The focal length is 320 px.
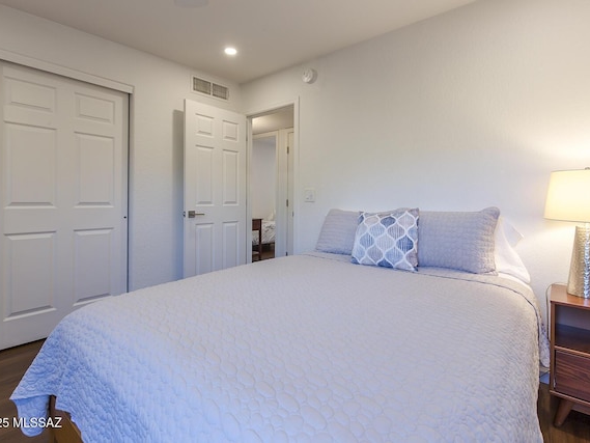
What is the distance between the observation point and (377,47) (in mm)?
2529

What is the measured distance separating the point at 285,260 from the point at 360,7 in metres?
1.75

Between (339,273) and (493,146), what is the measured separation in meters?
1.28

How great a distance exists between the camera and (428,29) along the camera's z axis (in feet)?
7.43

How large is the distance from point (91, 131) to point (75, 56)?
55 cm

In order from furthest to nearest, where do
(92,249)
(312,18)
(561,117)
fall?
(92,249) > (312,18) > (561,117)

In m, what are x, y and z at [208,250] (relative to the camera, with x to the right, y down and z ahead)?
(-0.86, 0.29, 3.26)

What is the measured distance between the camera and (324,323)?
104 centimetres

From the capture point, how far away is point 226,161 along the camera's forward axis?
339 centimetres

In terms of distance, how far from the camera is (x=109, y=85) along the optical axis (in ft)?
8.84

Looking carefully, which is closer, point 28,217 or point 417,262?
point 417,262

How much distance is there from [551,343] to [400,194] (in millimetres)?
1261

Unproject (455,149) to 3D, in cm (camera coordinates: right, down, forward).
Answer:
(109, -48, 216)

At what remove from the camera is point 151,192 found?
9.80 feet

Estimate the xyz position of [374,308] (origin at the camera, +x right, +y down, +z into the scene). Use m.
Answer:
(0.29, 0.32, 1.18)

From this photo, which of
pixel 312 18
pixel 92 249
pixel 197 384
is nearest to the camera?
pixel 197 384

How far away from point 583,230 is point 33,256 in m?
3.44

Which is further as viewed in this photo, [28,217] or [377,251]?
[28,217]

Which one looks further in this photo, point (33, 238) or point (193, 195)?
point (193, 195)

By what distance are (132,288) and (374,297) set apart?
7.82 feet

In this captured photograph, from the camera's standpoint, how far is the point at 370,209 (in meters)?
2.58

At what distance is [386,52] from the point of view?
8.15 ft

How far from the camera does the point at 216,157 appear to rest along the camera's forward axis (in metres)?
3.28
